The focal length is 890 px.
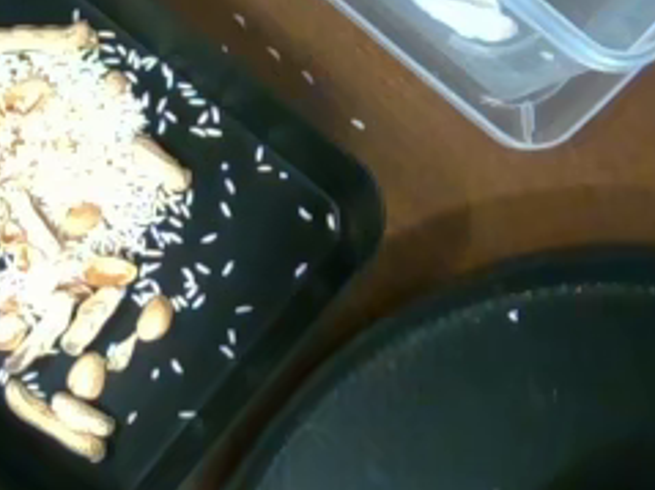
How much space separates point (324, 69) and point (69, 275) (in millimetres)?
139

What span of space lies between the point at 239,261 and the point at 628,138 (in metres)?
0.174

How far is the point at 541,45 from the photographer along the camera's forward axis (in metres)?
0.395

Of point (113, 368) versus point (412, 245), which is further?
point (412, 245)

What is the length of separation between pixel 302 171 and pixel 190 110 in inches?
2.11

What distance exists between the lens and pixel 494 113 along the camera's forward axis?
0.393m

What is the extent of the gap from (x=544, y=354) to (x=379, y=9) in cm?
16.0

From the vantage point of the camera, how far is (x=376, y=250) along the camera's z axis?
357 millimetres

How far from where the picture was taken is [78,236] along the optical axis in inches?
14.24

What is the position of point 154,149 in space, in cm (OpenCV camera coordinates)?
(-7.3, -4.0, 37.0)

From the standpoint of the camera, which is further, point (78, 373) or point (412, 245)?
point (412, 245)

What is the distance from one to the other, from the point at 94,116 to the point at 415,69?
0.136 metres

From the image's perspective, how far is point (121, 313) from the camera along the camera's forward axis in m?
0.364

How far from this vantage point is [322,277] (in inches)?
14.83

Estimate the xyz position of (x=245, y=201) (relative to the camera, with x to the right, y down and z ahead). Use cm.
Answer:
(-3.6, -1.8, 37.6)

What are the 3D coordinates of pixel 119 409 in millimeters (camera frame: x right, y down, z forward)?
(-87, 69, 362)

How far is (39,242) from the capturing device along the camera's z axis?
0.359m

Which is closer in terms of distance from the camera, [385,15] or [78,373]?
[78,373]

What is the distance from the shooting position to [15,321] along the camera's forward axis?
0.355 meters

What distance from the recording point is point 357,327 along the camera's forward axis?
381 mm

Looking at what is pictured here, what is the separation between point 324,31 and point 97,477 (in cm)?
21.2
